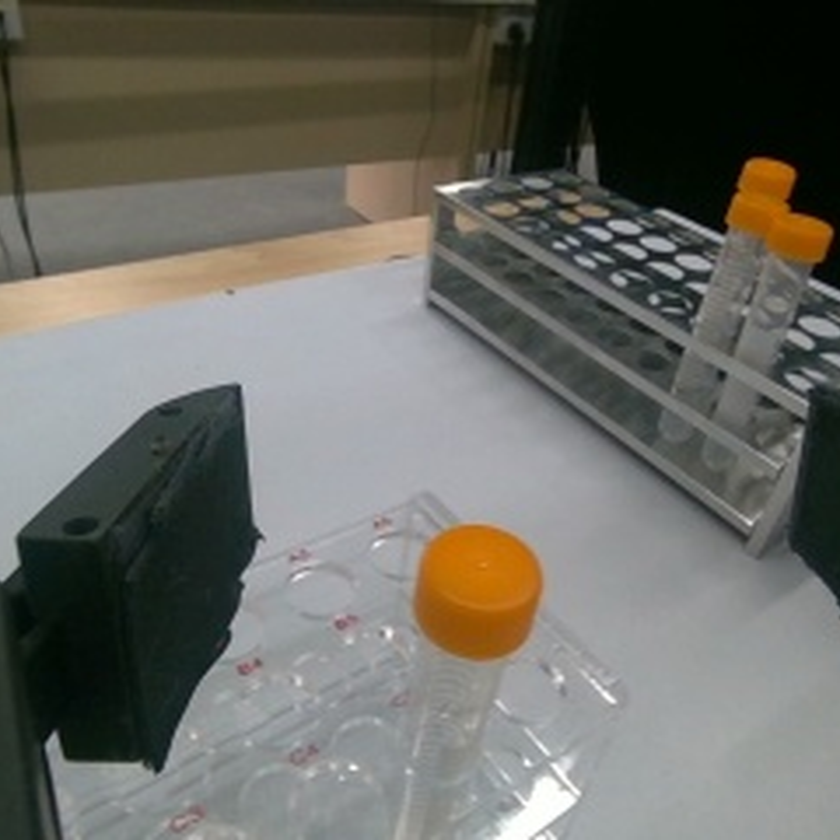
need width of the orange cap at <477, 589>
The orange cap at <477, 589>: about 0.8 in.

